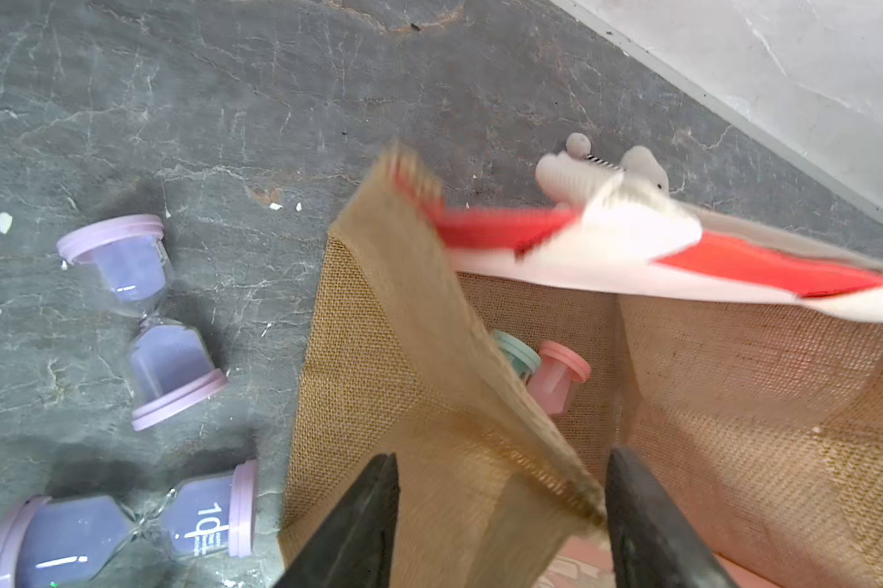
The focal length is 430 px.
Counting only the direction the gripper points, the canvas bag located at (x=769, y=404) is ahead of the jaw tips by 0.091m.
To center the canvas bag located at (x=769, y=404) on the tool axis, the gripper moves 0.129m to the right and 0.075m down.
